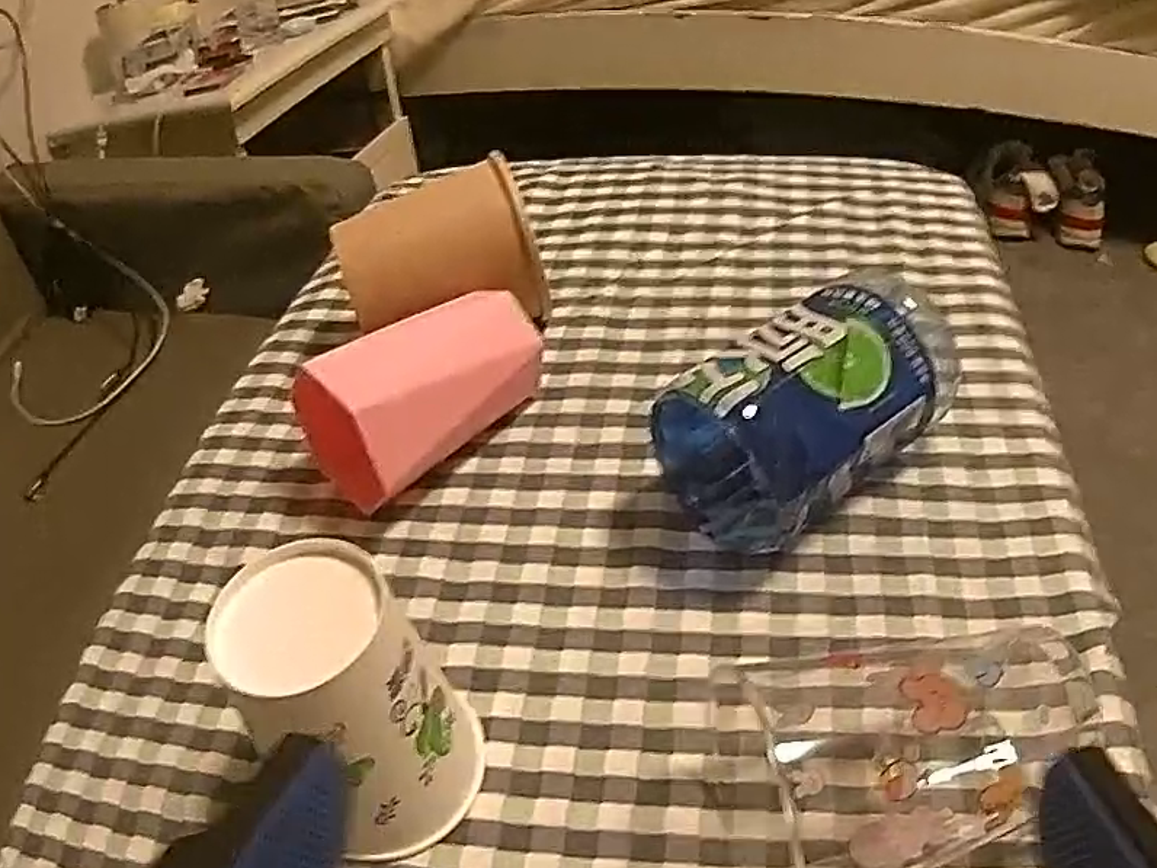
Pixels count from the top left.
Estimate the actual length of the pink cup at x=393, y=403.
Answer:
0.107 m.
Give me the depth of the pink cup at x=393, y=403.
Answer:
0.320 m.
Looking at this photo, what's the depth of the brown paper cup at x=449, y=239?
Answer:
0.377 m.
